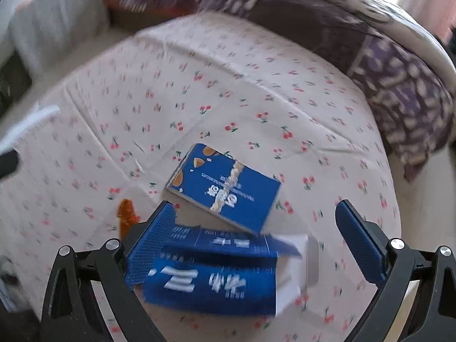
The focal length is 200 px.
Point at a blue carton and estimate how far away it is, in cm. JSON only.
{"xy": [216, 182], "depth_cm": 18.5}
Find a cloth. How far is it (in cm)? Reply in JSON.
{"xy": [284, 112], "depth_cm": 26.0}
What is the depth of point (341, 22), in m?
0.330
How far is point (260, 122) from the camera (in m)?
0.250
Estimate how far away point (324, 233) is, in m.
0.188
